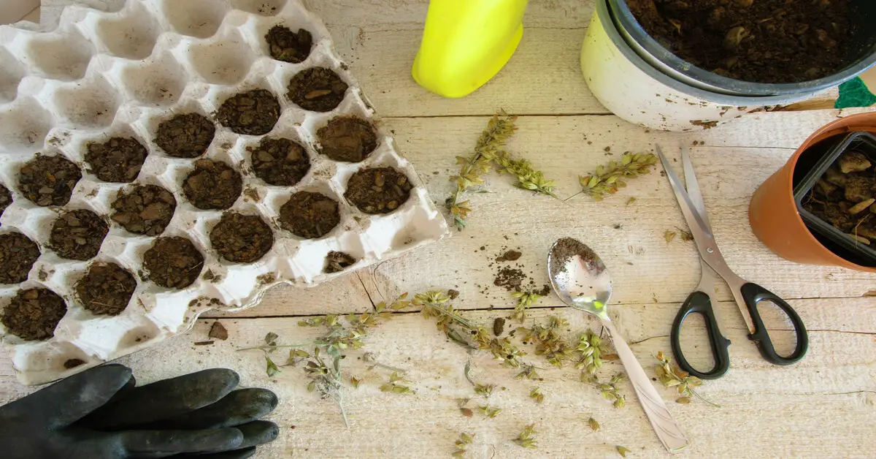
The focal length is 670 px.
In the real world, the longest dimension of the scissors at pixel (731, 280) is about 168 mm.
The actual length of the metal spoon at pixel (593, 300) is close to 164 mm.
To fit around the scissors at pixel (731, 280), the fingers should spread 63 mm.
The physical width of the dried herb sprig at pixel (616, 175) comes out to 20 mm.
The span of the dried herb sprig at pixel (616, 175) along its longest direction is 57 mm.
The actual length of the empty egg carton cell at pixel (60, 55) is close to 48 mm.
